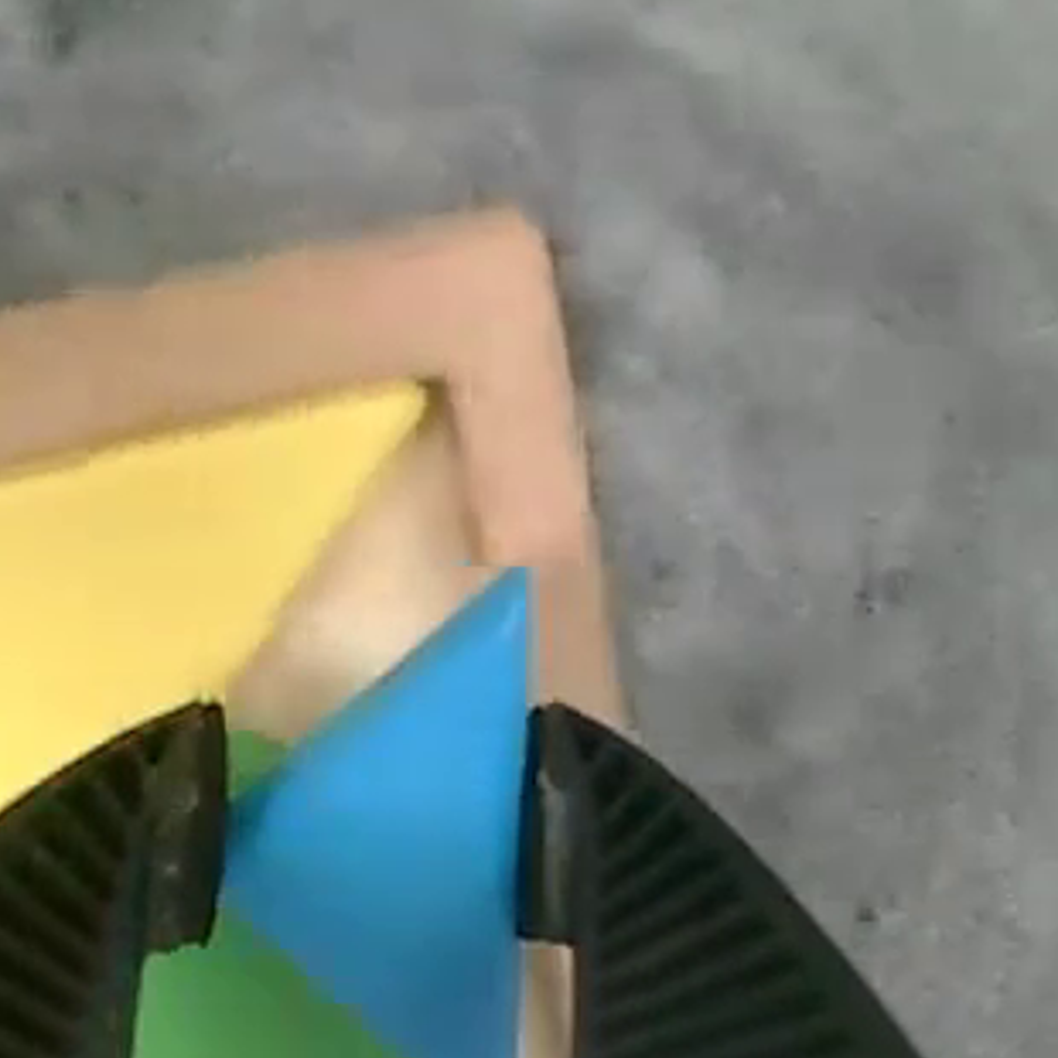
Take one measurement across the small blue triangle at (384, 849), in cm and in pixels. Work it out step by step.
True span ≈ 2.3 cm
Endpoints: (231, 846), (517, 853)
Span in pixels = √((517 − 231)² + (853 − 846)²) = 286 px
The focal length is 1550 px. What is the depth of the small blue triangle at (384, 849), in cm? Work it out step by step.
Depth = focal length × true span / span in pixels = 1550 × 2.3 / 286 = 12.5 cm
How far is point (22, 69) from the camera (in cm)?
12.6
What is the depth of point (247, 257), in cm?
13.3
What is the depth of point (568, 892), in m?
0.111
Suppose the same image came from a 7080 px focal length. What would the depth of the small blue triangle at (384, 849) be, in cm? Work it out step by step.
Depth = focal length × true span / span in pixels = 7080 × 2.3 / 286 = 56.9 cm
